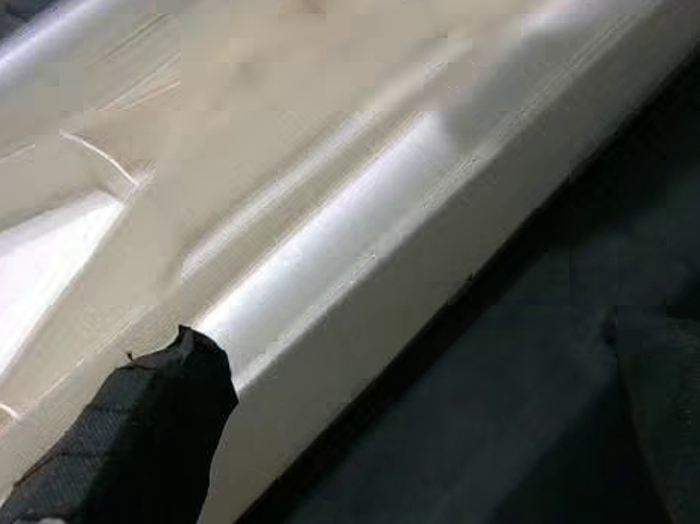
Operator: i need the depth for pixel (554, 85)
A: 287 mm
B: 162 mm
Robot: B: 162 mm
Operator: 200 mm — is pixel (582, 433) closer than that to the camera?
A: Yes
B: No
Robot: A: Yes
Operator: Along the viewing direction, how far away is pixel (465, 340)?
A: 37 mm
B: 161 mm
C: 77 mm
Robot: B: 161 mm
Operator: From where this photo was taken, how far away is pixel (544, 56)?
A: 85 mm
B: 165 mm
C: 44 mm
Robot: B: 165 mm
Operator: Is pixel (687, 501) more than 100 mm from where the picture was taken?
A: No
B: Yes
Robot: A: No
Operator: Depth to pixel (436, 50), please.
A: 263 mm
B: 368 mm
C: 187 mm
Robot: A: 263 mm
